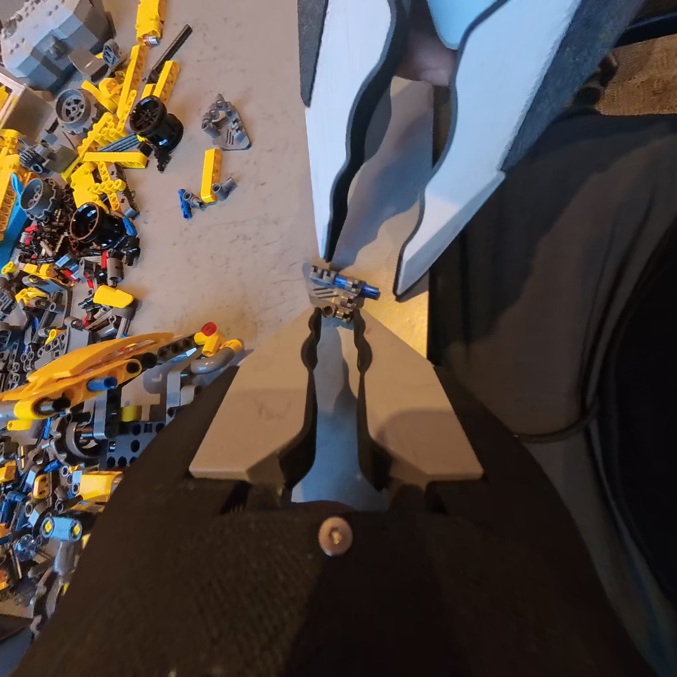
**Find the distance between the spot at pixel <278, 87> and the camera. Roughly is fine.**
Approximately 0.20 m.

**How far back from the lens is the spot at pixel <39, 339>? Roughly is fine.**
0.22 m, roughly.

**Along the viewing direction, how far away is the beige table @ <238, 238>? Roughly is fine.**
It's about 0.19 m away.

**Compute the depth of the blue pin @ <370, 290> in camera coordinates. Roughly is fine.**
0.15 m, roughly.

**Please report the distance between the lens and the spot at pixel <204, 214>. Roughly is fine.**
The camera is 0.20 m from the spot at pixel <204, 214>.

**Which one is more distant from the lens: the spot at pixel <416, 400> or the spot at pixel <68, 377>?**
Probably the spot at pixel <68, 377>.

